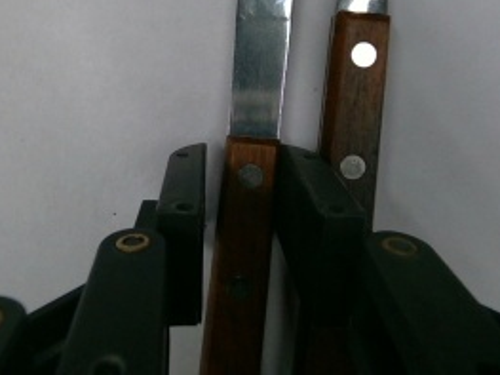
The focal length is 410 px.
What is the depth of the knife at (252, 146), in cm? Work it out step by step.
True size ≈ 1.1 cm
Opposite edges: (227, 144), (276, 148)
Apparent size = sqrt((276 - 227)^2 + (148 - 144)^2) = 49 px
Distance = focal length * true size / apparent size = 410 * 1.1 / 49 = 9.2 cm
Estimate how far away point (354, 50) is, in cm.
9.8
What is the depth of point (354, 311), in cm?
6.8
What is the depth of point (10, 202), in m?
0.110
